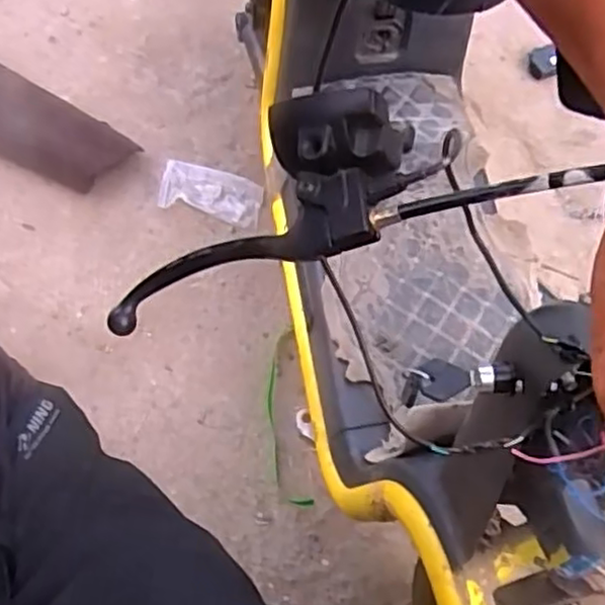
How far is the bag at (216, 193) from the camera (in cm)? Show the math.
Edges: (160, 180), (261, 208)
Real size ≈ 20.4 cm
Size in pixels = √((261 - 160)² + (208 - 180)²) = 105 px
Focal length ≈ 680 px
Depth = focal length · real size / size in pixels = 680 · 20.4 / 105 = 132.1 cm
